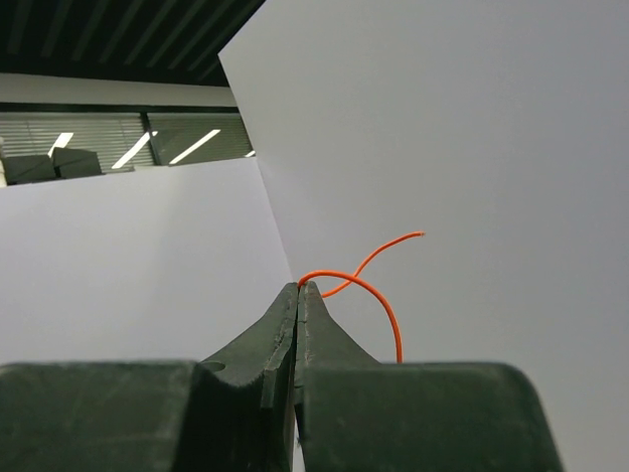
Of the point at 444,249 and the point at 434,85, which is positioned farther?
the point at 444,249

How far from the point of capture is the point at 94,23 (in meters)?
3.38

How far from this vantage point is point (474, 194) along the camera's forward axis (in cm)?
60.3

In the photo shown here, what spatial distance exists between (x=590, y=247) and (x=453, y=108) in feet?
0.88

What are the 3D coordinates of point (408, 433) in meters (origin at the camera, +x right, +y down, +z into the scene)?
(0.007, 0.015, 0.030)

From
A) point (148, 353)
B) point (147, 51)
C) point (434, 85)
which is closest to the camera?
point (434, 85)

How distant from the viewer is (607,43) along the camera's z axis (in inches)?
17.71

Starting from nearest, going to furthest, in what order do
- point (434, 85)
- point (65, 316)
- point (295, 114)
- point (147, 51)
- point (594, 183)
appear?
point (594, 183)
point (434, 85)
point (65, 316)
point (295, 114)
point (147, 51)

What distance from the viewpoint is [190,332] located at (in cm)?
78.8

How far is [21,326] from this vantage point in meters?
0.62

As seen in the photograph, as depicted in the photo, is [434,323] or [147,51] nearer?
[434,323]

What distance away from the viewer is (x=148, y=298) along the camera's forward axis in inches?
29.49

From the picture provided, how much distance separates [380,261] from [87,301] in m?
0.53

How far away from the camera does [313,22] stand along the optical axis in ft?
2.39

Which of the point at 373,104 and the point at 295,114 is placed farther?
the point at 295,114

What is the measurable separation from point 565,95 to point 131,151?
4.36 m

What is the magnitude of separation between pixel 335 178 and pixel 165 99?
431.7 cm

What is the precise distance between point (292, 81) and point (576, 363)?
0.70 m

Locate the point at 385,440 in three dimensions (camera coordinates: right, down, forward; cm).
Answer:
(0.5, 1.6, 3.0)

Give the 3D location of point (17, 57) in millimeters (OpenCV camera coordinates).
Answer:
(-2652, -1592, 3534)

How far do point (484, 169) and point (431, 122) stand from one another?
111 millimetres

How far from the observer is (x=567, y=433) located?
23.93 inches

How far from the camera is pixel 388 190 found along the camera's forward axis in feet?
2.33
